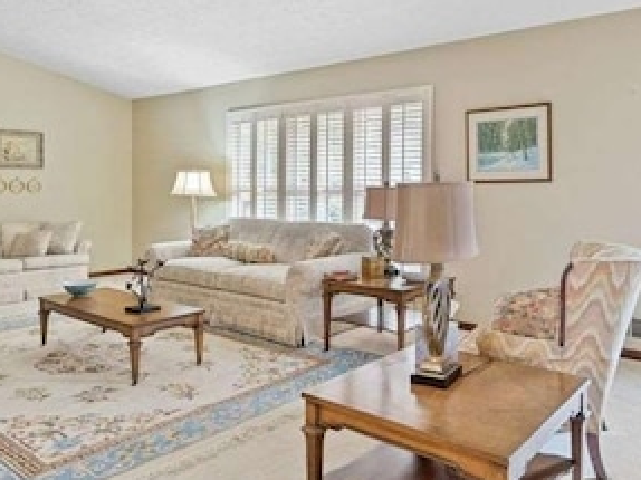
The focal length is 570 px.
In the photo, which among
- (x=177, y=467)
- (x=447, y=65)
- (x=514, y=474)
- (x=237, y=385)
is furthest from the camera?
(x=447, y=65)

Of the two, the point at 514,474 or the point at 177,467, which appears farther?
the point at 177,467

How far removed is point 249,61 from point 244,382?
356 centimetres

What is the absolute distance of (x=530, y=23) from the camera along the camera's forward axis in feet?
13.7

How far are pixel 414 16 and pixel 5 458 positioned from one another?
3.84m

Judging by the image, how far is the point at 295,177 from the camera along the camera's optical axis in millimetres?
6165

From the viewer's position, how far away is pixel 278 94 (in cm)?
627

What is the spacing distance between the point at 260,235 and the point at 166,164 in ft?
8.59

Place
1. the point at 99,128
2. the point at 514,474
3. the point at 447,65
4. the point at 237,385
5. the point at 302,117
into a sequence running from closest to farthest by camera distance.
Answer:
the point at 514,474 < the point at 237,385 < the point at 447,65 < the point at 302,117 < the point at 99,128

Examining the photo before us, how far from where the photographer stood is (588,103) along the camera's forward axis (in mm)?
3974

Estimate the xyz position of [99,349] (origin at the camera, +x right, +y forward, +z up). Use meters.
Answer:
(-1.58, 4.44, -0.77)

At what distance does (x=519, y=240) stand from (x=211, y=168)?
4.11 m

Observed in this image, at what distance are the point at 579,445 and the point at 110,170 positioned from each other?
7447mm

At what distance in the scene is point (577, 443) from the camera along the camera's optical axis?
6.64ft

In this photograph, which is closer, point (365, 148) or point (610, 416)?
point (610, 416)

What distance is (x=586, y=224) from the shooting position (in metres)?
4.06

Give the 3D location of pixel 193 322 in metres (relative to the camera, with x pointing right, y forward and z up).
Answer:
(-0.82, 3.96, -0.53)

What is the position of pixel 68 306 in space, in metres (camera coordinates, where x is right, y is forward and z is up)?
(-1.73, 4.27, -0.45)

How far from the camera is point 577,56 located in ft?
13.1

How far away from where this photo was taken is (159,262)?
603 centimetres

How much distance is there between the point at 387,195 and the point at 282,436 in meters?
2.21

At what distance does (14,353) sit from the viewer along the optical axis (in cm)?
441

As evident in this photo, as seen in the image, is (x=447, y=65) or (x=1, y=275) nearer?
(x=447, y=65)
